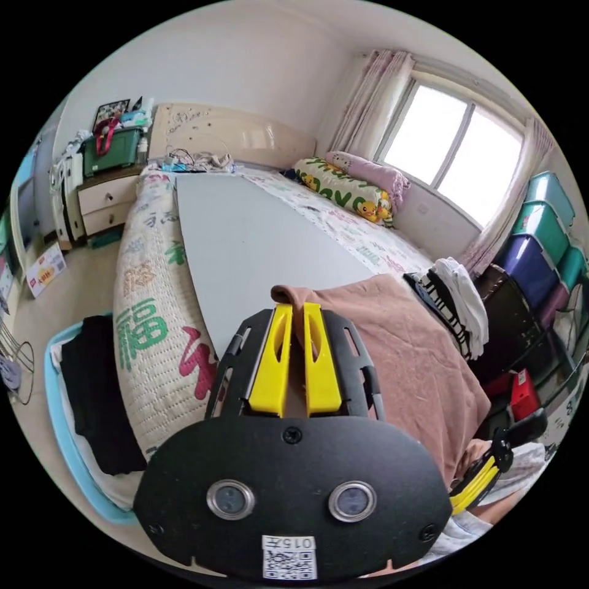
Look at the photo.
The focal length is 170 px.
Question: please estimate depth for the surface at column 207, row 367
Report lengths in mm.
Answer: 220 mm

Question: please estimate depth for the surface at column 296, row 220
Report lengths in mm.
Answer: 692 mm

Question: please estimate depth for the surface at column 219, row 325
Report lengths in mm.
Answer: 258 mm

Question: please estimate depth for the surface at column 259, row 218
Report lengths in mm.
Answer: 594 mm

Question: please estimate depth for the surface at column 296, row 243
Report lengths in mm.
Answer: 532 mm

